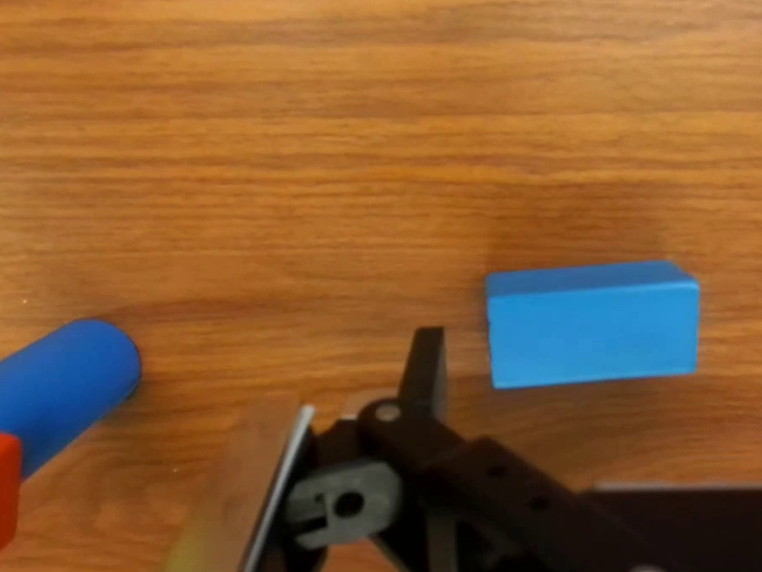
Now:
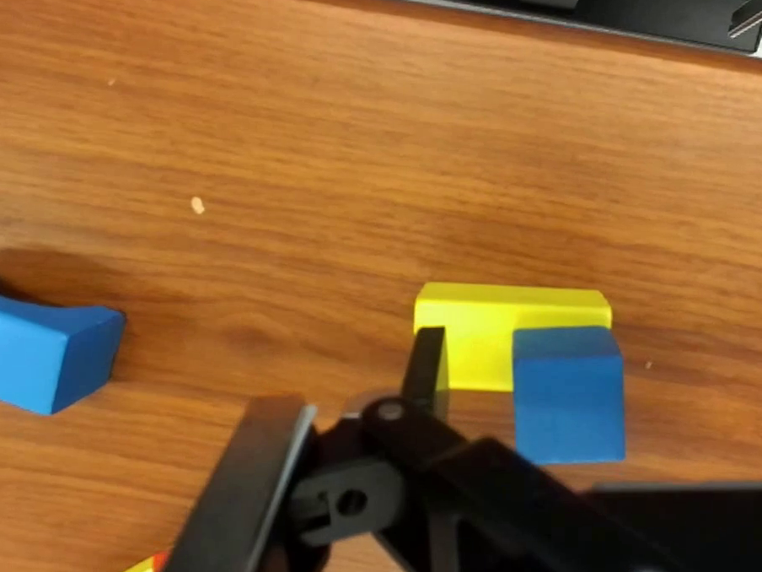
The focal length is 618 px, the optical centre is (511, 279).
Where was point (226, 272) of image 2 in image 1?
out of view
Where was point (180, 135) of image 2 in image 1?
out of view
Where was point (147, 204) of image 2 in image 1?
out of view
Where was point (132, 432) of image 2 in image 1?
out of view
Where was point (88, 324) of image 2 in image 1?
out of view
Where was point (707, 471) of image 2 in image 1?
[280, 3]
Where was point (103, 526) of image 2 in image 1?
out of view
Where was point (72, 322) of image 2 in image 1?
out of view
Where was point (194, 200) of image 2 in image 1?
out of view
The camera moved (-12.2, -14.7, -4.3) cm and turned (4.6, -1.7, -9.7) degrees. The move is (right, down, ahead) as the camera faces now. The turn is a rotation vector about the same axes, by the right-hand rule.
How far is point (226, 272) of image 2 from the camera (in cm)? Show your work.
In image 1: out of view, so can't triangulate
Depth by eye: about 22.3 cm
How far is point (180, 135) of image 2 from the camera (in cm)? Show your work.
In image 1: out of view, so can't triangulate
Depth by eye: about 21.4 cm
